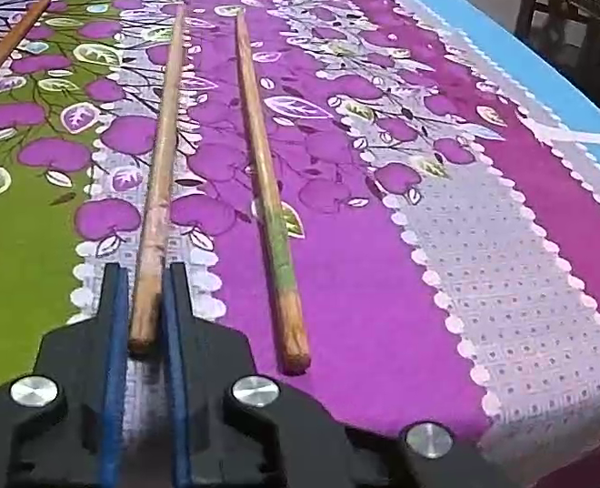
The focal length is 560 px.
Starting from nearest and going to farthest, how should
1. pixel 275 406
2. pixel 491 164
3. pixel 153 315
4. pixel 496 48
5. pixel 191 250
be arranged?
1. pixel 275 406
2. pixel 153 315
3. pixel 191 250
4. pixel 491 164
5. pixel 496 48

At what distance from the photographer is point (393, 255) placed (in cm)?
16.6

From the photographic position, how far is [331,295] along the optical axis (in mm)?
148

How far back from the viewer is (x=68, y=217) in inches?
5.82

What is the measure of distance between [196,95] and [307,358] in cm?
13.5

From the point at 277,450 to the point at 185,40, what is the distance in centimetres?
23.4

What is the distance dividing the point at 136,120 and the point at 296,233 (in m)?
0.078

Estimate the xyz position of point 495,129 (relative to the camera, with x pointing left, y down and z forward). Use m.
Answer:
(-0.094, -0.049, 0.250)

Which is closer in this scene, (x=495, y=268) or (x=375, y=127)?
(x=495, y=268)

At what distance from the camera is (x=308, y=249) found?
0.524ft

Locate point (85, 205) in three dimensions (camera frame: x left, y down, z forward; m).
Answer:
(0.062, -0.011, 0.153)

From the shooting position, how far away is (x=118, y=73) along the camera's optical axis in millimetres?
222

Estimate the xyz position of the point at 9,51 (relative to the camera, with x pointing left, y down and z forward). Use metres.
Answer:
(0.130, -0.087, 0.217)

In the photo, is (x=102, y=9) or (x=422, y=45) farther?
(x=422, y=45)

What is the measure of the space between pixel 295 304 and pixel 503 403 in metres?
0.059

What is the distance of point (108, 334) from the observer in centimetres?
9.7

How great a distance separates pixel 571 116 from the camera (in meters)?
0.288

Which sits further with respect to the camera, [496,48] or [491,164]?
[496,48]

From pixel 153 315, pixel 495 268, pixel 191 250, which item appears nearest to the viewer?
pixel 153 315

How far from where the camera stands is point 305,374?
126 millimetres

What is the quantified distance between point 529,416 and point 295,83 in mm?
176

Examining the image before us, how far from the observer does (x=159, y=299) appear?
13.0 cm

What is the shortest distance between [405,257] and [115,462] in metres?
0.112
